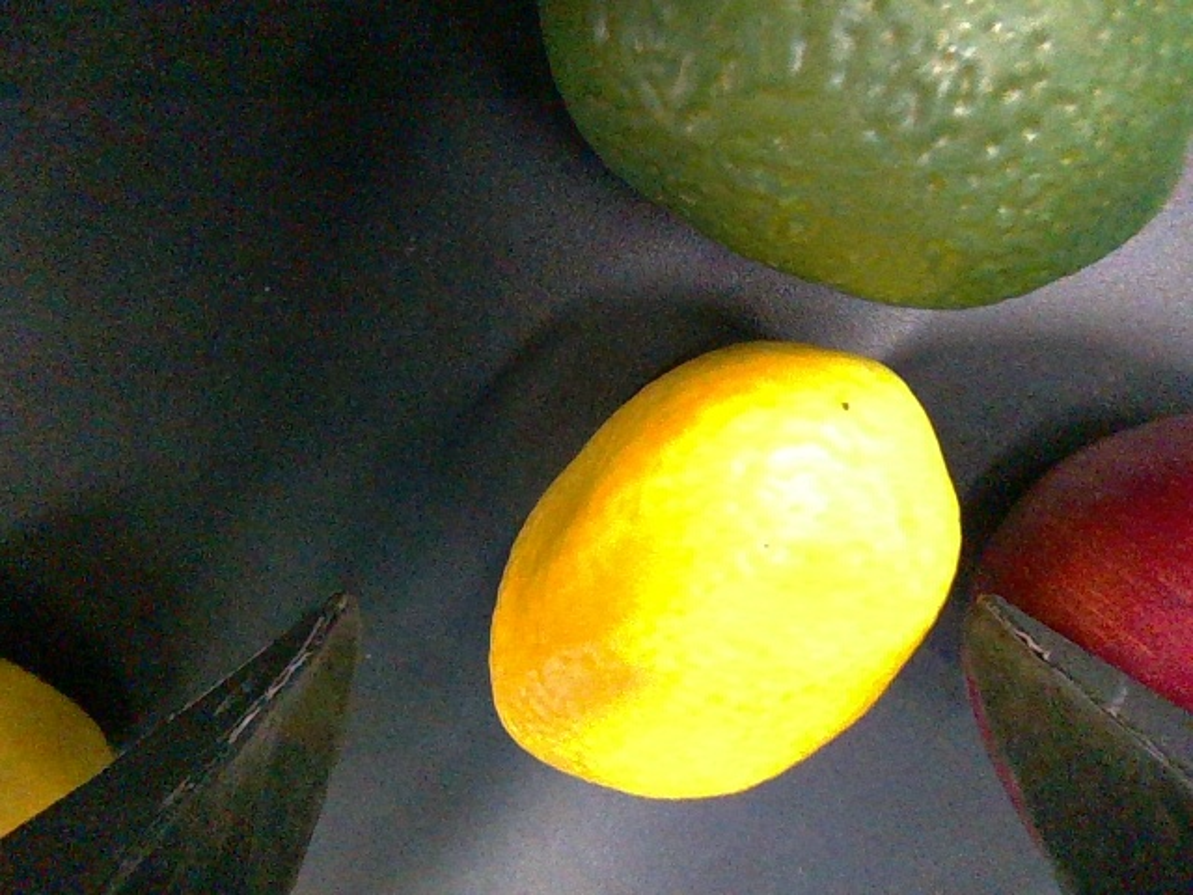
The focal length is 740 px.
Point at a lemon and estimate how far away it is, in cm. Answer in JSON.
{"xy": [727, 569], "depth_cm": 9.4}
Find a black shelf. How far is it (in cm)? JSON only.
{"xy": [224, 280], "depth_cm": 13.7}
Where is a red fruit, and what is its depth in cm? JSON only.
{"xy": [1100, 560], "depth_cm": 9.6}
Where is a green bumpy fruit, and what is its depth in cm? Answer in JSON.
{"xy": [877, 131], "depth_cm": 7.1}
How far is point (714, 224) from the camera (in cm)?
8.9
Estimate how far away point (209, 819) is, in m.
0.067
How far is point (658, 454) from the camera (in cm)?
9.7
